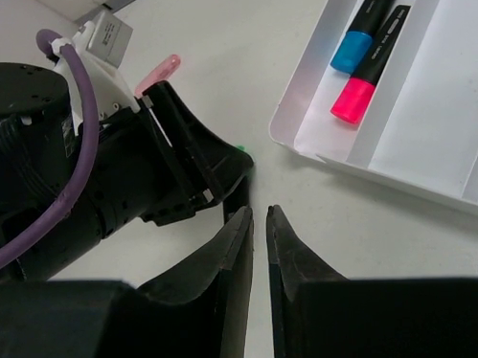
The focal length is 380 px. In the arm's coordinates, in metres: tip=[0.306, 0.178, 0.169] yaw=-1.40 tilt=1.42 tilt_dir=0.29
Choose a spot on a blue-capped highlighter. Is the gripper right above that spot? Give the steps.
Blue-capped highlighter: at (362, 28)
Where the gripper would land: (398, 276)
Offset right in the picture ≈ 0.015 m (measured in the arm's xy plane; from this camera angle, the point appears left of the landing spot)
Offset up in the picture ≈ 0.196 m
Picture right, in the arm's axes = (cos(yaw), sin(yaw)) = (cos(-1.40), sin(-1.40)) = (0.170, -0.985)
Picture up, in the arm's axes = (-sin(yaw), cos(yaw)) = (0.985, 0.170)
Move = offset right · picture right + offset up · picture up = 0.015 · (0.170, -0.985) + 0.196 · (0.985, 0.170) = (0.196, 0.019) m
New position = tip + move = (0.306, 0.178) + (0.196, 0.019) = (0.502, 0.197) m
Length of the move = √(0.196² + 0.019²) = 0.197 m
Lined up (within 0.02 m)? 0.197 ≥ 0.02, so no
